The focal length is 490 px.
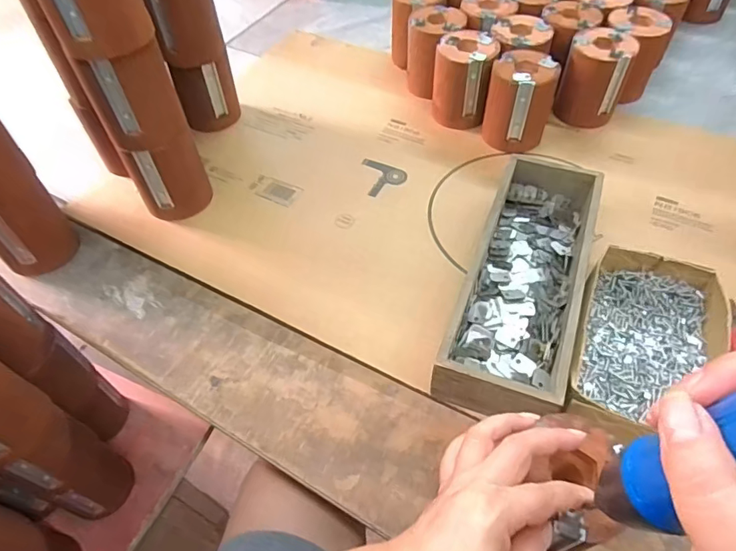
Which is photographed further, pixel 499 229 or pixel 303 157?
pixel 303 157

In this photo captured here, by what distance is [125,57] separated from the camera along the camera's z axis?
0.444 m

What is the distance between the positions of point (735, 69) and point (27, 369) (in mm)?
1026

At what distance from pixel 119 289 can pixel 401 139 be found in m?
0.401

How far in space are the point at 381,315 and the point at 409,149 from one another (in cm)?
26.7

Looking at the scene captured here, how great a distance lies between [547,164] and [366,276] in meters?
0.235

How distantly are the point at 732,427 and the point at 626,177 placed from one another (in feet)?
1.749

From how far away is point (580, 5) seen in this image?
671 millimetres

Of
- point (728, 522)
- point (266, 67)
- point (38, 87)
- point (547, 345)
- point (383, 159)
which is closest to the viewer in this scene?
point (728, 522)

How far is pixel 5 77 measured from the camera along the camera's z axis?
2.668 ft

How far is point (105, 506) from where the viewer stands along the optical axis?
0.604 m

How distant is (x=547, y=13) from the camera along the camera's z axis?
66.3cm

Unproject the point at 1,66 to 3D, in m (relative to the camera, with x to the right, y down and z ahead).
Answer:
(-0.622, -0.355, 0.833)

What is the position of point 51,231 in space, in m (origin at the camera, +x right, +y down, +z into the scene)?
(-0.349, -0.048, 0.541)

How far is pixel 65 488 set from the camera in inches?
21.20

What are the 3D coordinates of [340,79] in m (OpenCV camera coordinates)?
(-0.043, -0.308, 0.770)

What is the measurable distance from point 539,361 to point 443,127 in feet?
1.242

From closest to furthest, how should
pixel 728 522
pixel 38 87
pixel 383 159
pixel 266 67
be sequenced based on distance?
1. pixel 728 522
2. pixel 383 159
3. pixel 266 67
4. pixel 38 87

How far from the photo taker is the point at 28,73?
35.13 inches

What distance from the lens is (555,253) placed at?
0.513 m

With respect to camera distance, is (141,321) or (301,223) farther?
(301,223)

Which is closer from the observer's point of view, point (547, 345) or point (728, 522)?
point (728, 522)

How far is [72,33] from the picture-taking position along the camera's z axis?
411mm
